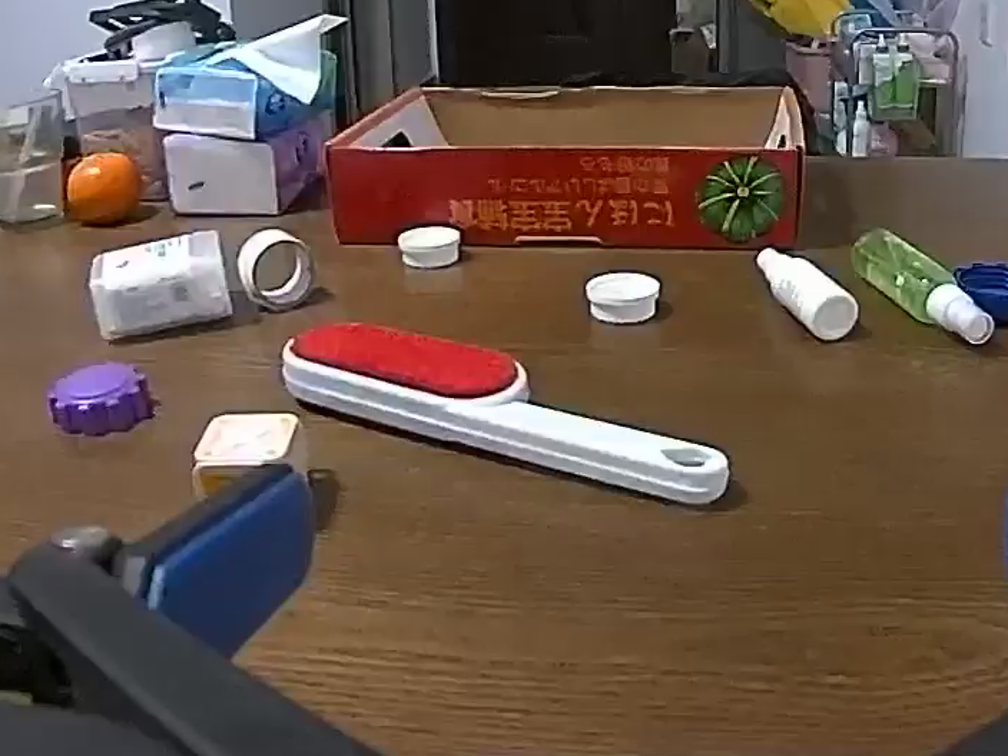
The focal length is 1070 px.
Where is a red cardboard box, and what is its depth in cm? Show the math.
Location: (567, 172)
Edges: (328, 165), (803, 169)
Apparent span = sqrt((803 - 328)**2 + (169 - 165)**2) = 475 px
Actual span ~ 32.8 cm
Distance = focal length * actual span / apparent span = 1070 * 32.8 / 475 = 73.9 cm
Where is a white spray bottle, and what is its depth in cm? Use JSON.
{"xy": [806, 288], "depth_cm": 58.8}
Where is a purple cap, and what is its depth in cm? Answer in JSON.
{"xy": [98, 397], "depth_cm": 46.9}
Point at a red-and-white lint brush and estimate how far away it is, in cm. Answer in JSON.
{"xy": [488, 405], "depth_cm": 46.3}
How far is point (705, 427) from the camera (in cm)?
48.9
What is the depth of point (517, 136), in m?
0.939
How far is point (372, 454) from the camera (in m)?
0.462
